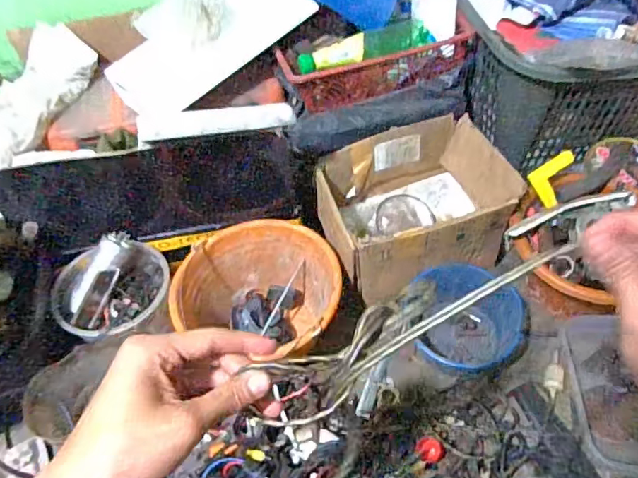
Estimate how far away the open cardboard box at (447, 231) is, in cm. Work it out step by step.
Edge pixels: (324, 237), (519, 175)
True span: about 35.7 cm
Apparent span = sqrt((519 - 324)^2 + (237 - 175)^2) = 205 px
Focal length: about 520 px
Distance = focal length * true span / apparent span = 520 * 35.7 / 205 = 90.6 cm
